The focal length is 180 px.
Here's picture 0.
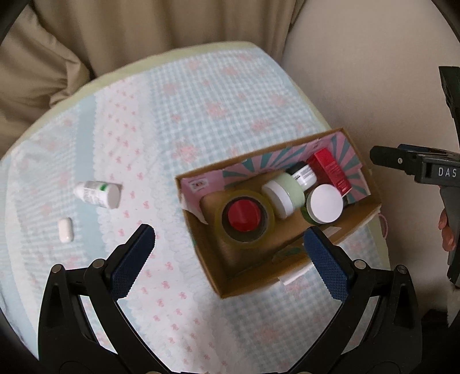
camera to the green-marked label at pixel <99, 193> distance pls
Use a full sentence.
The camera is 11.0 inches from the green-marked label at pixel <99, 193>.

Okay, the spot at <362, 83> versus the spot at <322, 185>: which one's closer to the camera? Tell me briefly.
The spot at <322, 185>, it seems.

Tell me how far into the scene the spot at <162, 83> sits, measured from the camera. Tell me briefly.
About 17.4 inches from the camera.

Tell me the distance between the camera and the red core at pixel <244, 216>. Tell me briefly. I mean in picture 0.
I'd say 10.6 inches.

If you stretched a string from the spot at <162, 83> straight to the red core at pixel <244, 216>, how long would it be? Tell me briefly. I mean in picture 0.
That's roughly 17.5 inches.

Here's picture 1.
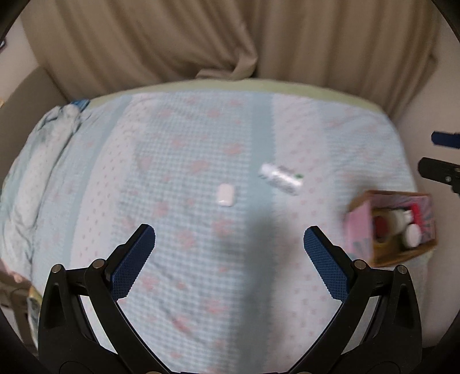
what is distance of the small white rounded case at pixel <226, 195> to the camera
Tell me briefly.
Depth: 17.5 inches.

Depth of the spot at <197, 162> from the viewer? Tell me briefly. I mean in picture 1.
Approximately 19.9 inches.

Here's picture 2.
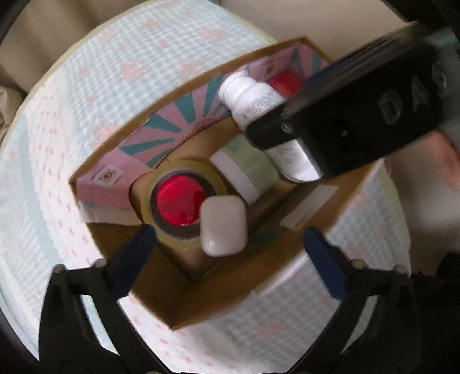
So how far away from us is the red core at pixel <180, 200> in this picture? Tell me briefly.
It's about 7.4 inches away.

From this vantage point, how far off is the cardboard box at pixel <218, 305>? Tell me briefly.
That's 4.6 inches.

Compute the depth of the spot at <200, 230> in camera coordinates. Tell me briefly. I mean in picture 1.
Roughly 16.0 inches from the viewpoint.

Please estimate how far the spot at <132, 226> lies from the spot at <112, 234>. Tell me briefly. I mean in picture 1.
It comes to 3.0 inches.

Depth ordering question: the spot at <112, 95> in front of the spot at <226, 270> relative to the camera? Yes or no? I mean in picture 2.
No

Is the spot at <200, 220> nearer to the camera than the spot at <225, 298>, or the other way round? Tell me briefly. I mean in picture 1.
The spot at <225, 298> is nearer the lens.

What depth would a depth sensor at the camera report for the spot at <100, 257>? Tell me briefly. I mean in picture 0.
I'd say 10.6 inches.

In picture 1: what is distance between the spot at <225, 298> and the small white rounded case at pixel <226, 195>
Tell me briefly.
Somewhere around 10.0 inches.

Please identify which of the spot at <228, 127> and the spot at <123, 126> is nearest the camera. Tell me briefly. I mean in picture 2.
It's the spot at <123, 126>.

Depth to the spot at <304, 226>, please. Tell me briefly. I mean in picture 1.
15.6 inches, roughly.

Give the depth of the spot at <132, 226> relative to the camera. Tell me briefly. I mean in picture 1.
Estimated at 16.3 inches.

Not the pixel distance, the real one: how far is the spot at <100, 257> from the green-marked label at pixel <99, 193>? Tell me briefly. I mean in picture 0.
They're about 5.4 inches apart.

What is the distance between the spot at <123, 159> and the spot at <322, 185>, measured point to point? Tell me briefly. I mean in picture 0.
approx 16.5 inches

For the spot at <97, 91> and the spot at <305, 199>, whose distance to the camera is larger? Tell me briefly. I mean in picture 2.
Looks like the spot at <97, 91>.

